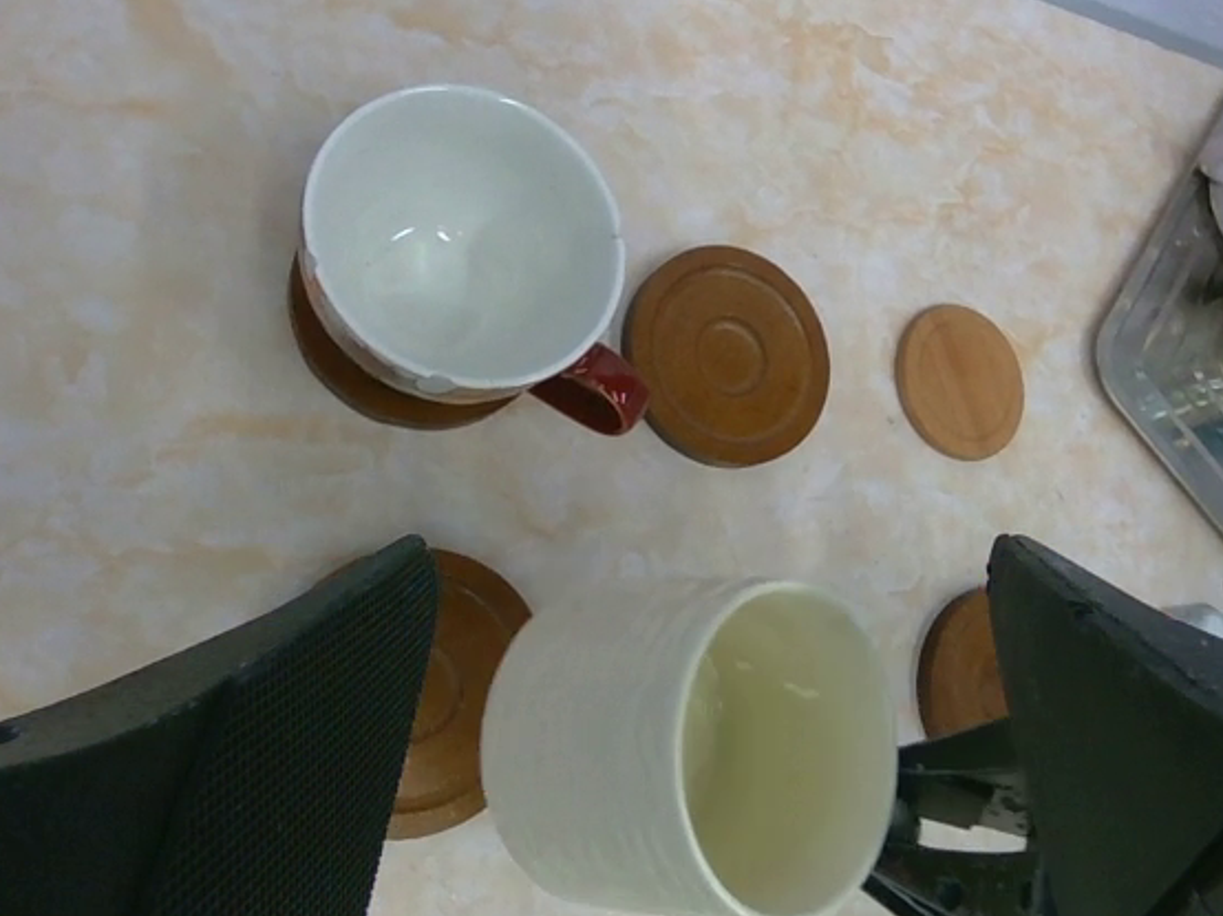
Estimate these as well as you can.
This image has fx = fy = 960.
Query: Tell me if the red handle at (605, 387) would slide into a 1.5 centimetres opening without touching the sides.
Result: no
Query: Camera-to-red handle at (605, 387) range?
Result: 35 centimetres
Query: From where this photo was taken, how far away is the square silver tray at (1197, 416)?
Result: 64 centimetres
